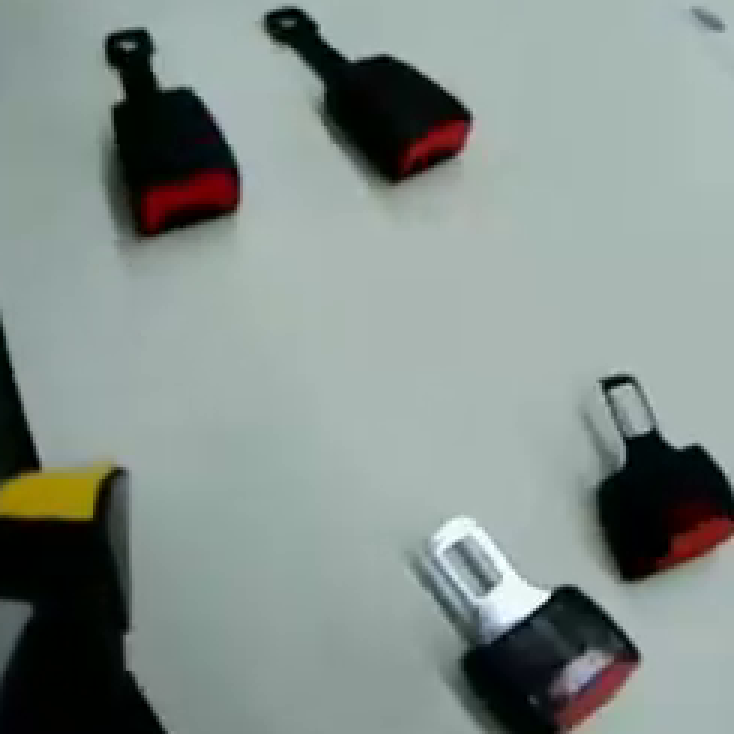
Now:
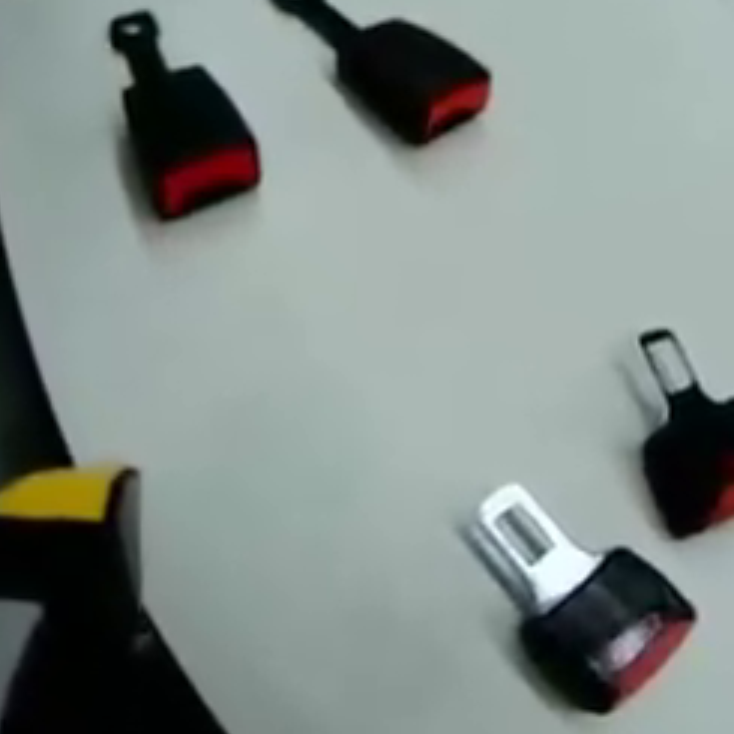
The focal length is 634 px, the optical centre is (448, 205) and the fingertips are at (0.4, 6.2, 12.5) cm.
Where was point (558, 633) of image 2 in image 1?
[502, 665]
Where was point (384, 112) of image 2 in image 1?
[366, 146]
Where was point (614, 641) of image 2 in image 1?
[557, 677]
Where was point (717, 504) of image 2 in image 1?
[668, 551]
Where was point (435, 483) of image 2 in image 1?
[394, 512]
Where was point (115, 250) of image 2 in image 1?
[95, 261]
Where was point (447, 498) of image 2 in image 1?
[403, 527]
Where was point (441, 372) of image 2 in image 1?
[404, 405]
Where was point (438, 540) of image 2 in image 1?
[391, 567]
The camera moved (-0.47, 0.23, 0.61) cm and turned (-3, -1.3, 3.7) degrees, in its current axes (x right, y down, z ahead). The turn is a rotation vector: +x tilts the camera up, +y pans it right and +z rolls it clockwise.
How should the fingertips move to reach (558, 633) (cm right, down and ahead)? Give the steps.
In image 1: (502, 665)
Lens distortion: too large to triangulate
Depth ≈ 16.6 cm
Right of the camera ≈ 3.5 cm
Down from the camera ≈ 13.6 cm
From the fingertips = (right, down, depth) - fingertips = (3.5, 13.6, 16.6) - (0.4, 6.2, 12.5) = (3.1, 7.4, 4.1) cm
Would closing now pinch that exact spot? no
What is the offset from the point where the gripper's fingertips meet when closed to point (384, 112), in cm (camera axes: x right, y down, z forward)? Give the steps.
In image 1: (366, 146)
Lens distortion: small
With the camera's turn undone = (366, 146) rotated by (3, 1.3, -3.7) degrees = (375, 118)
Shift in x = 375 - 384 = -9 px, too small to triangulate
Depth ≈ 31.2 cm
Right of the camera = (x - centre x) · depth / focal length = (384 - 448) · 31.2 / 634 = -3.1 cm
Down from the camera = (y - centre y) · depth / focal length = (112 - 205) · 31.2 / 634 = -4.6 cm
From the fingertips = (right, down, depth) - fingertips = (-3.1, -4.6, 31.2) - (0.4, 6.2, 12.5) = (-3.5, -10.8, 18.7) cm
Would closing now pinch that exact spot? no
